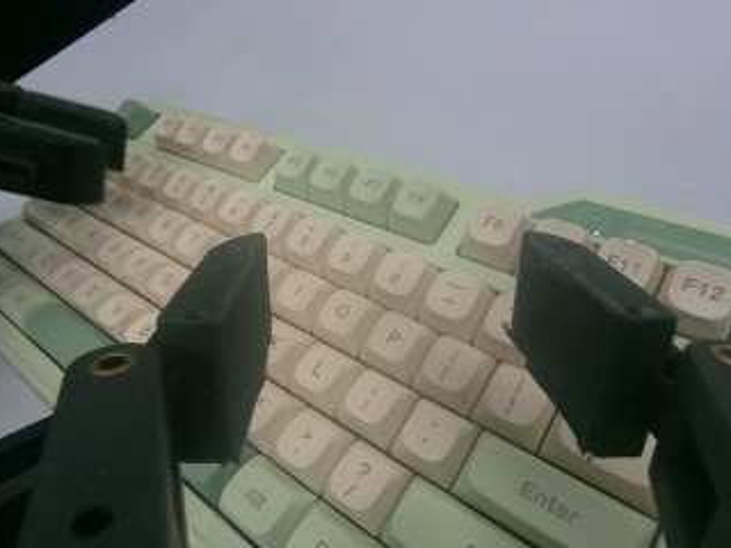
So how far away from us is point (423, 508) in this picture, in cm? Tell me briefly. The range from the camera to point (423, 508) is 11.7 centimeters.
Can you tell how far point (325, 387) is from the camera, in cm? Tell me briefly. Relative to the camera, point (325, 387) sits at a depth of 14.2 centimeters.
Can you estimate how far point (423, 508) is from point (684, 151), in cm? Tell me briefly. distance from point (684, 151) to point (423, 508) is roughly 17.8 centimeters
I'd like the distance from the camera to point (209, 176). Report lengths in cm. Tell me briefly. In camera coordinates, point (209, 176) has a depth of 21.8 centimeters.
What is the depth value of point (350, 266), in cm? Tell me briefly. From the lens, point (350, 266) is about 16.1 centimeters away.
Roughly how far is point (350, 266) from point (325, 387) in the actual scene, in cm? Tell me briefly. The straight-line distance between point (350, 266) and point (325, 387) is 4.1 centimeters.
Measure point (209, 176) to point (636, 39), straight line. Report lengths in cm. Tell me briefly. Point (636, 39) lies at a distance from point (209, 176) of about 22.4 centimeters.
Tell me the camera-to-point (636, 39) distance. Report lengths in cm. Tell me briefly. In this image, the depth of point (636, 39) is roughly 25.4 centimeters.
